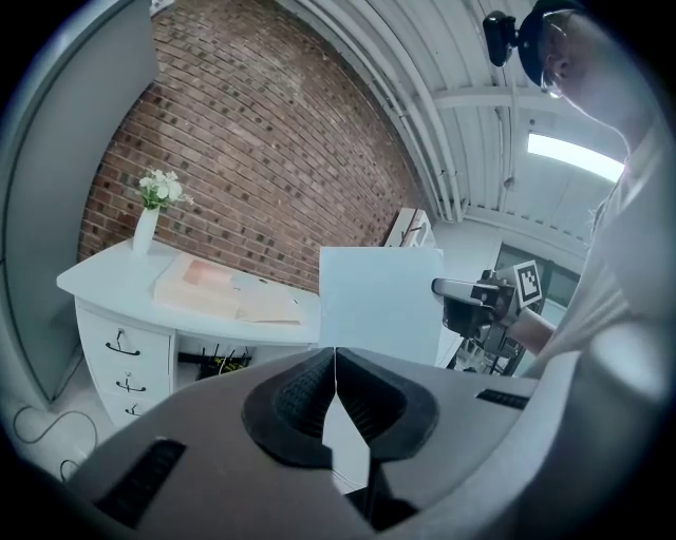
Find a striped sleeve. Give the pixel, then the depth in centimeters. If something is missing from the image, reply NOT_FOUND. NOT_FOUND
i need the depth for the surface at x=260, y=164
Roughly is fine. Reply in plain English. The camera sees the surface at x=260, y=164 at a depth of 77 cm.
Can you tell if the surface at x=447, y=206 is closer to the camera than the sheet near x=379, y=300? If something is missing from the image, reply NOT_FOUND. no
